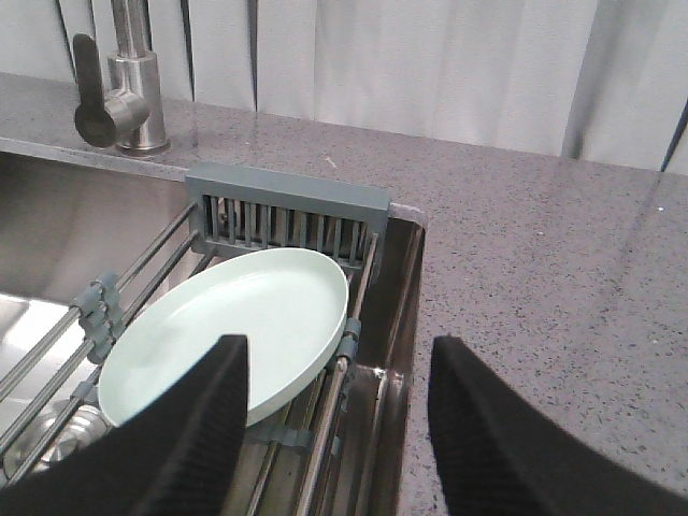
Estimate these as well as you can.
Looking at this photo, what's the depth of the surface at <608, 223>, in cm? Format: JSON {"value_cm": 49.4}
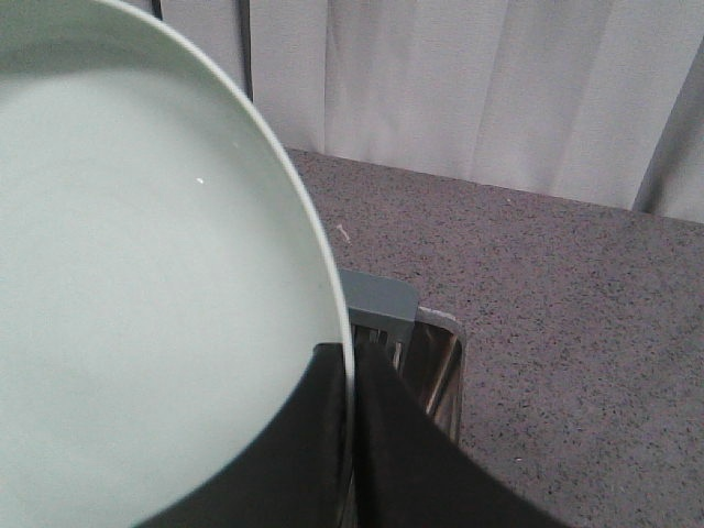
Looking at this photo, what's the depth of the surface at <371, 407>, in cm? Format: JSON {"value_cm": 9.0}
